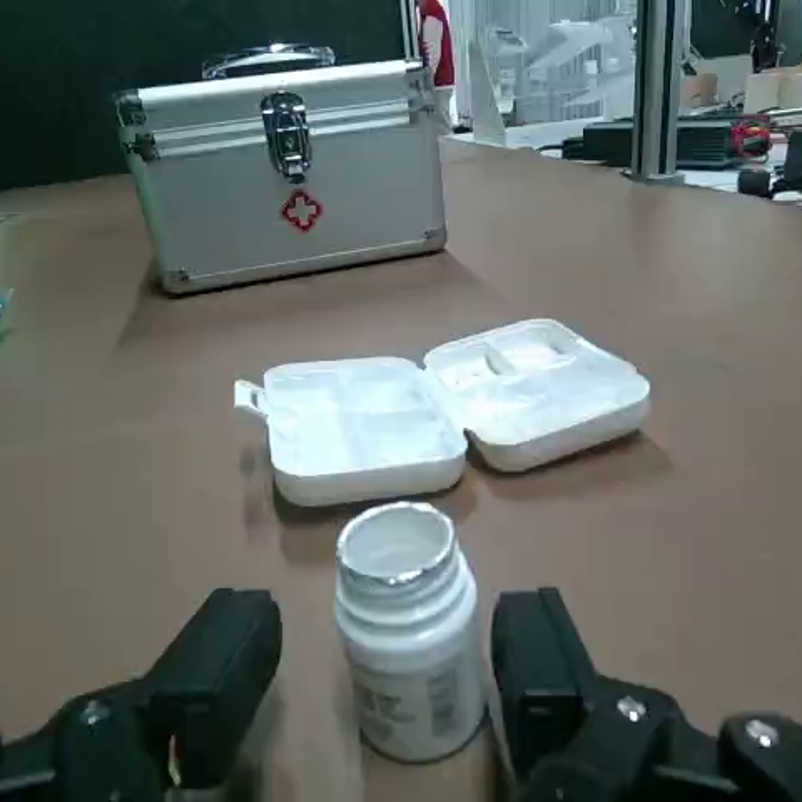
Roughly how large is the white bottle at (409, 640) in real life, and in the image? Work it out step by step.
True span ≈ 6.0 cm
Edge pixels: (399, 503), (418, 761)
Span in the image = √((418 − 399)² + (761 − 503)²) = 259 px
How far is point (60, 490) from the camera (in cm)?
28.2
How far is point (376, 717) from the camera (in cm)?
14.6
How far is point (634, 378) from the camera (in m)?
0.268
